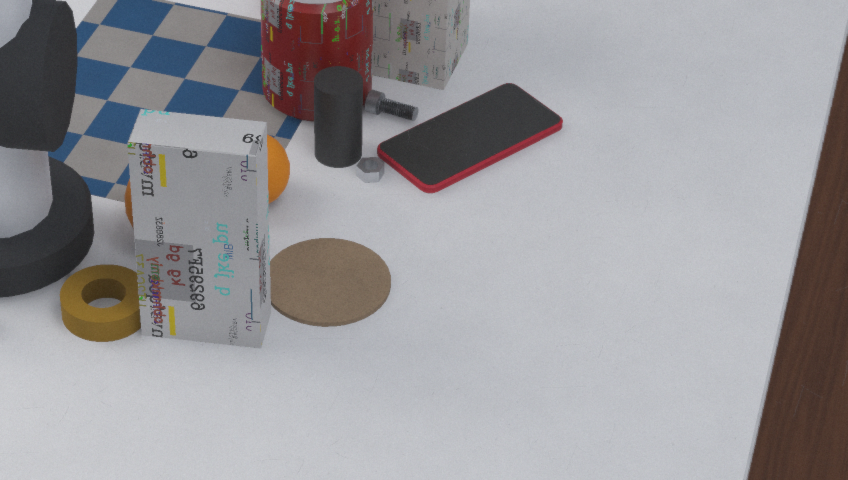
Q1. If you measured from the camera, how much farther would the bolt located at (x=388, y=106) be than the surface at (x=221, y=258)? Give it in centimetres. Round it. Leave out the unit.
A1. 25

Q2. If you measured from the camera, how much farther would the phone located at (x=469, y=137) be than the box located at (x=201, y=227)? Give it in centimetres. Round it. Leave out the unit.
A2. 25

Q3. Determine the distance from the bolt located at (x=388, y=106) to the box located at (x=201, y=227). Give it in centimetres. Round it. Leave out the unit.
A3. 31

